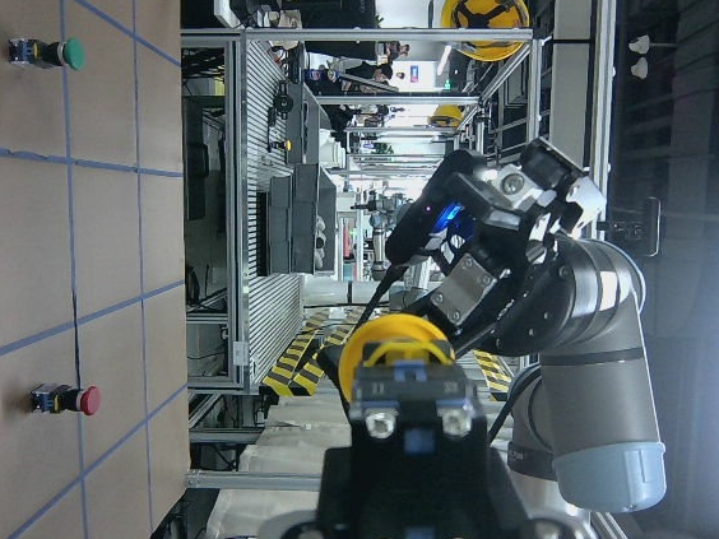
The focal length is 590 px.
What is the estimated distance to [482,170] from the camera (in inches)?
12.57

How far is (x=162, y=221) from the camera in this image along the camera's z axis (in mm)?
1212

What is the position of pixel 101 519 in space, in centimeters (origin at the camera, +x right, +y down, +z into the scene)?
(-42.3, 41.0, 97.0)

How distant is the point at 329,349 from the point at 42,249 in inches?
25.57

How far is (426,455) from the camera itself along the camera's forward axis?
12.4 centimetres

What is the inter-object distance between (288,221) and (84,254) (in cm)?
125.9

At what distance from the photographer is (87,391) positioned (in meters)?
0.77

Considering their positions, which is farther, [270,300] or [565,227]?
[270,300]

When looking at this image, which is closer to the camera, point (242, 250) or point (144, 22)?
point (144, 22)

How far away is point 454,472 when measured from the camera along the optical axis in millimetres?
123

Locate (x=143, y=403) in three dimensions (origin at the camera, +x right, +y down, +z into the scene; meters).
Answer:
(-0.413, 0.256, 1.133)

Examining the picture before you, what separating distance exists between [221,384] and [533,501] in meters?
1.63

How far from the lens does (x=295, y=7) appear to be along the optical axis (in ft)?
7.70

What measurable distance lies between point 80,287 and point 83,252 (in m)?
0.05

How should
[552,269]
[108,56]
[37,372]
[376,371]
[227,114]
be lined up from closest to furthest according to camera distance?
[376,371] < [552,269] < [37,372] < [108,56] < [227,114]

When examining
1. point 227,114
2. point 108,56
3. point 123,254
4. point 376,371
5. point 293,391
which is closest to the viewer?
point 376,371

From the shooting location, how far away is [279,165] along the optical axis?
241.4 centimetres

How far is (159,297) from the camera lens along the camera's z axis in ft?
3.98

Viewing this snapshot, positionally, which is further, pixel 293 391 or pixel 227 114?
pixel 293 391

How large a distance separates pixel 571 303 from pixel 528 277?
3.9 centimetres

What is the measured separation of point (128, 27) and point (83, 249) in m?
0.42

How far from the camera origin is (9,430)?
735mm

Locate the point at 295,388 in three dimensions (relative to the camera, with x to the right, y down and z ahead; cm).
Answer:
(-22.8, 42.1, 210.1)
